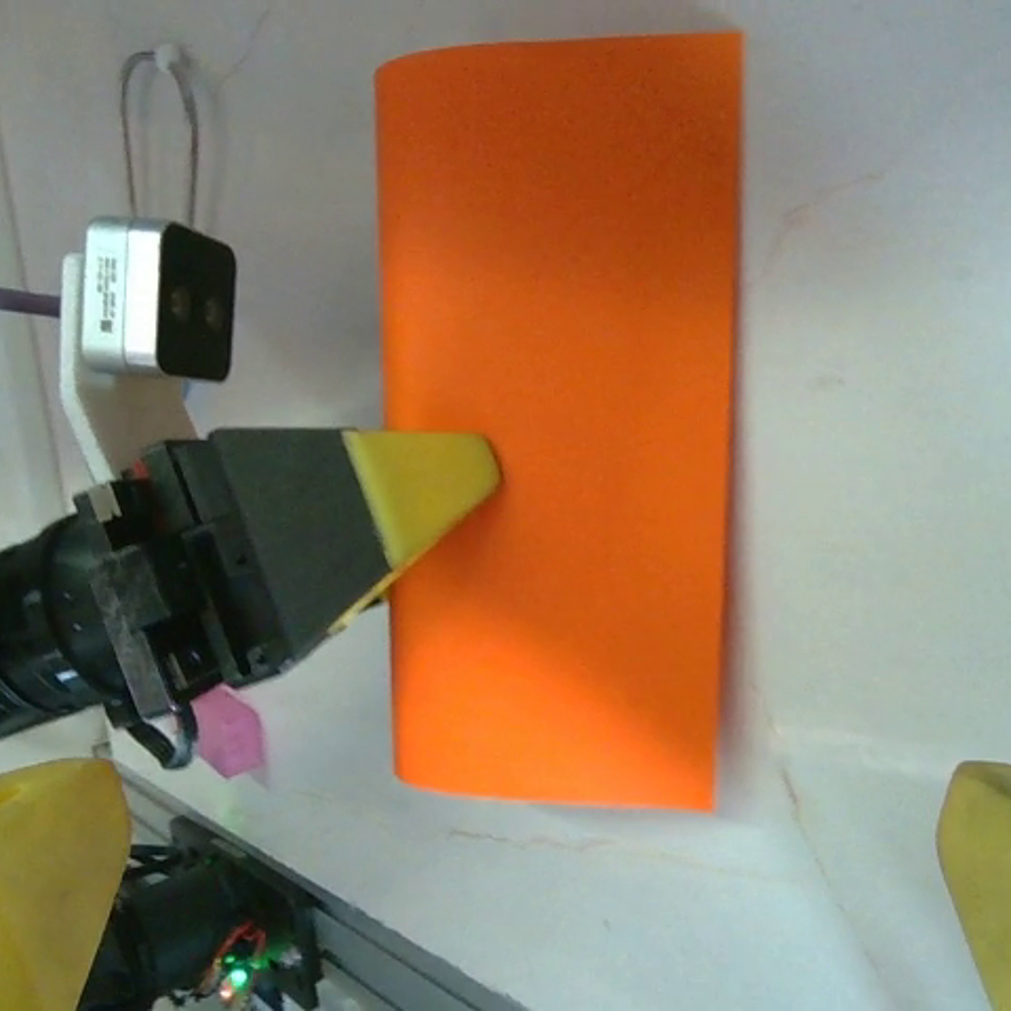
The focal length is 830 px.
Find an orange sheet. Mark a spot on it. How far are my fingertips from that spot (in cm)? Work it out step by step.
Where the fingertips would meet: pixel (534, 801), depth ≈ 9.4 cm
Orange sheet: pixel (557, 177), depth ≈ 20.8 cm
Forward = object depth − fingertip depth = 20.8 − 9.4 = 11.4 cm
Right of the fingertips ≈ 0.7 cm
Down from the fingertips ≈ -11.6 cm
Straight-line distance = √(forward² + right² + down²) = √(11.4² + 0.7² + (-11.6)²) = 16.3 cm
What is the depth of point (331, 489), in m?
0.20
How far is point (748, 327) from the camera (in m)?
0.21
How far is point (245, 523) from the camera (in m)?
0.20
